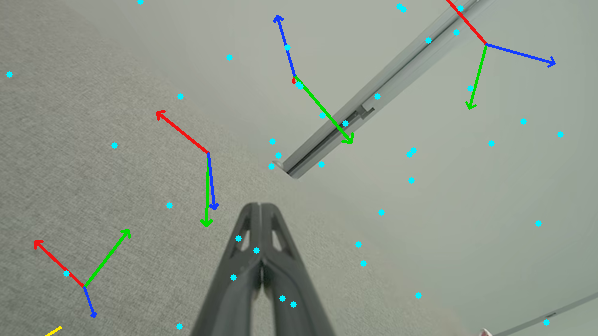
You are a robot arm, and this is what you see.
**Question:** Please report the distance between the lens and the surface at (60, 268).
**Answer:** 14.5 centimetres

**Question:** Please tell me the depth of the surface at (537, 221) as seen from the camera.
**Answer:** 91.0 centimetres

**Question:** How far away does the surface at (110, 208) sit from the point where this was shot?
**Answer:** 19.0 centimetres

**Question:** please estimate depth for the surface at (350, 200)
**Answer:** 88.0 centimetres

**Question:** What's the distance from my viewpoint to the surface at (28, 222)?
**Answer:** 14.7 centimetres

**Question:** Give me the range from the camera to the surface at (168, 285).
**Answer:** 18.4 centimetres

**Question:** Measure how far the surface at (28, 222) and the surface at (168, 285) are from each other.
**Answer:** 9.0 centimetres

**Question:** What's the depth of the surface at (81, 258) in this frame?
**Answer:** 15.6 centimetres

